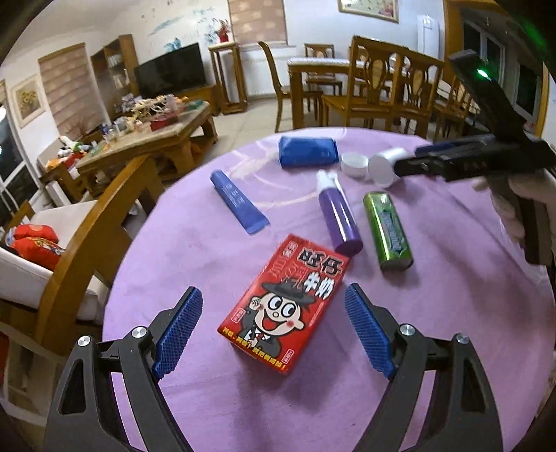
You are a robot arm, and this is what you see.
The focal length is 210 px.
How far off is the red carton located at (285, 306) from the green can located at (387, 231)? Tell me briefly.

About 107mm.

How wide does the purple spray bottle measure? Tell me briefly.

Around 25mm across.

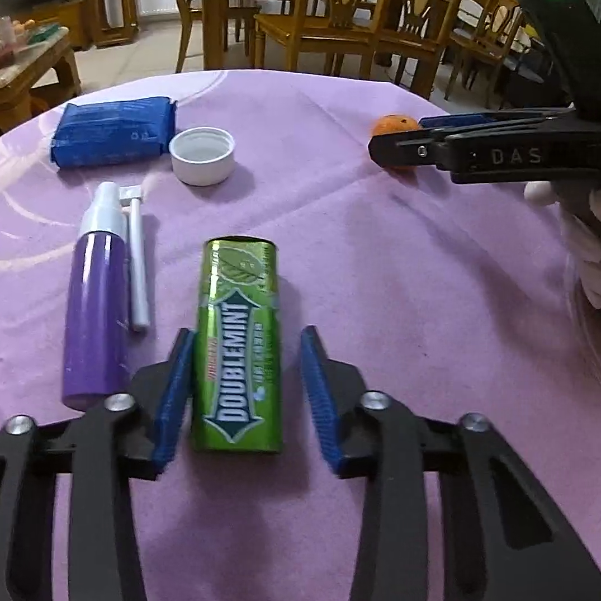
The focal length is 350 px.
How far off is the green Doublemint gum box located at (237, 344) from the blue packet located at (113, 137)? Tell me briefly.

About 153mm.

